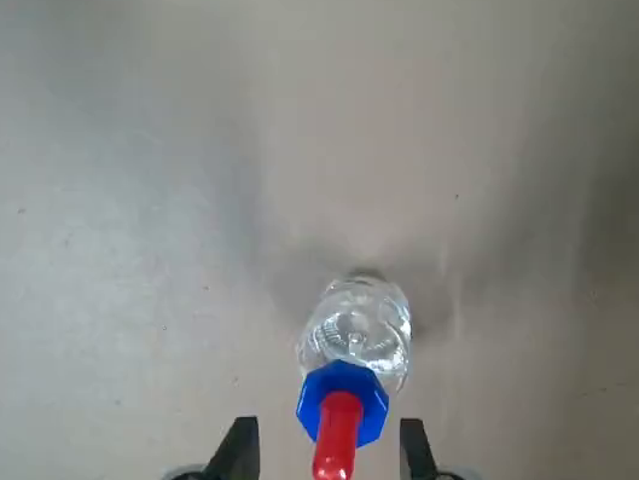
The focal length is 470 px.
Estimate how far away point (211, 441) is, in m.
0.315
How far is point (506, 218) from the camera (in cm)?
25.4
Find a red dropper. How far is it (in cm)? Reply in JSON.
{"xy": [340, 408], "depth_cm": 16.9}
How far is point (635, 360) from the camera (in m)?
0.268
